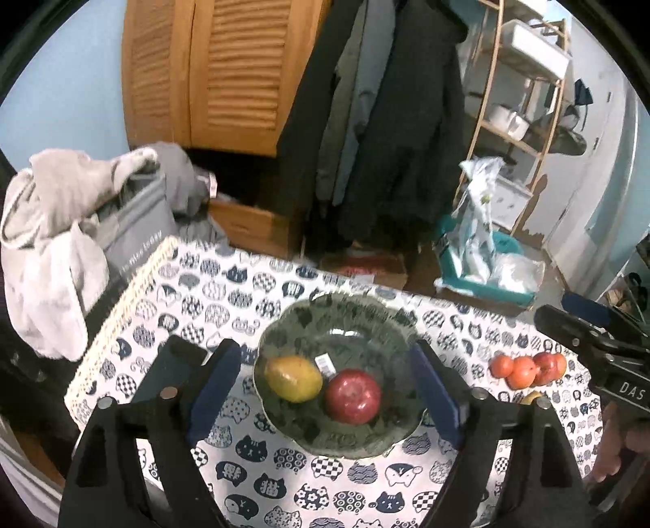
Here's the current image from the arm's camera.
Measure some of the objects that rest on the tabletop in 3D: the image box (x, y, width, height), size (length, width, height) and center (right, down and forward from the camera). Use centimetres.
1. orange tomato: [490, 355, 24, 24]; [4.4, 3.4, 3.3]; [31.8, 18.4, 33.9] cm

